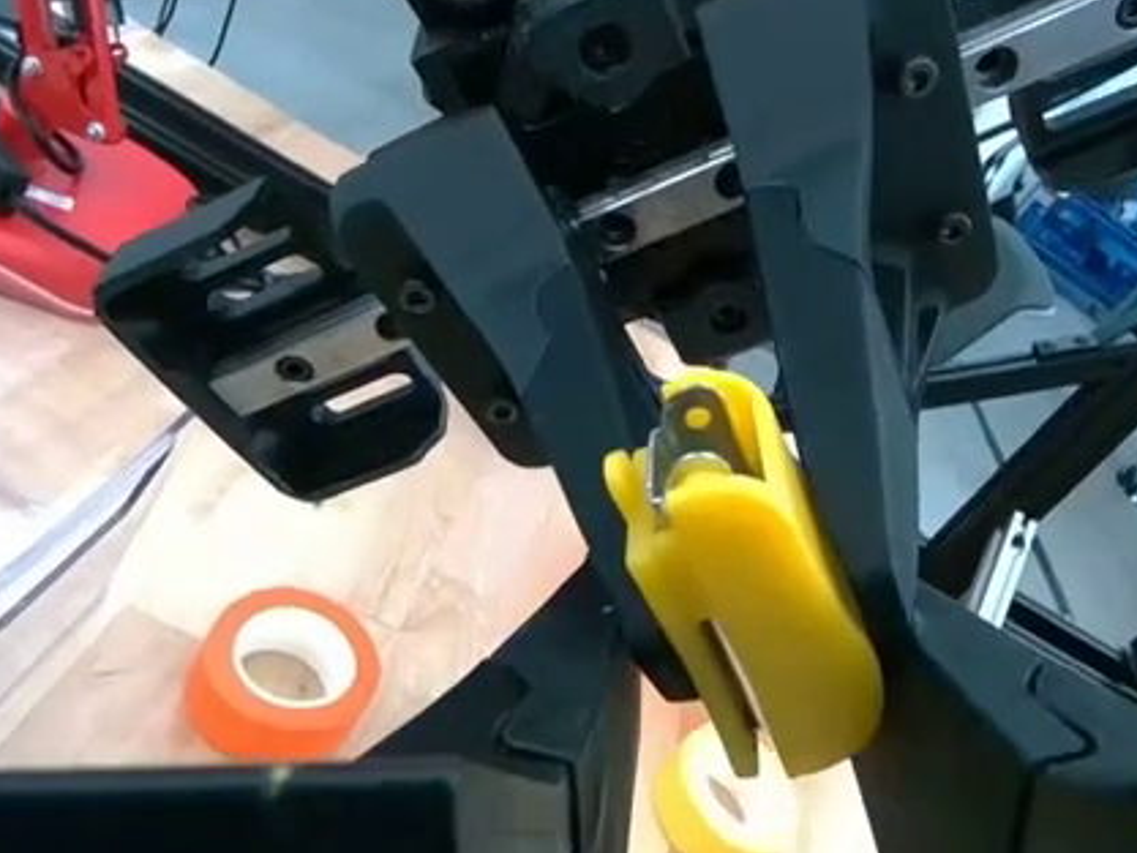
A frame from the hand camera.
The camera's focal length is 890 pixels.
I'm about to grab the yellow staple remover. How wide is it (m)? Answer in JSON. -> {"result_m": 0.016}
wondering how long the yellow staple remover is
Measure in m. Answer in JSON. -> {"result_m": 0.037}
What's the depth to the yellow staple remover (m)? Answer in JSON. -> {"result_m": 0.074}
